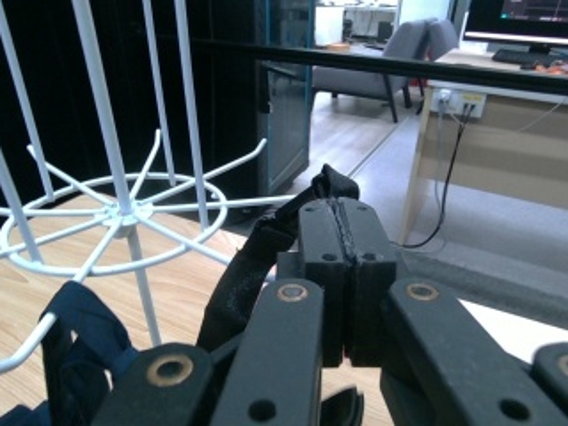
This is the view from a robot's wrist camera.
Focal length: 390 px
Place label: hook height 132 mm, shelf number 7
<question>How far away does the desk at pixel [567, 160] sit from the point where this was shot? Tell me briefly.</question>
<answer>Estimated at 1.210 m.</answer>
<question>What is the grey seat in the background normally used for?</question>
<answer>It is normally used for sitting on.</answer>
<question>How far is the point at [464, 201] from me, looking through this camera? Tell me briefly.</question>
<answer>I'd say 2.002 m.</answer>
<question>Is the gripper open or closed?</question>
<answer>The gripper is closed.</answer>
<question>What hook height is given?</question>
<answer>132 mm</answer>
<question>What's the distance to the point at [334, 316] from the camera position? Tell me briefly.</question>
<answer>About 0.083 m.</answer>
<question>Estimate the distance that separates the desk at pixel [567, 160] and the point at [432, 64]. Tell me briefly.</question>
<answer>They're about 0.650 m apart.</answer>
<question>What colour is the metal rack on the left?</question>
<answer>The rack is white.</answer>
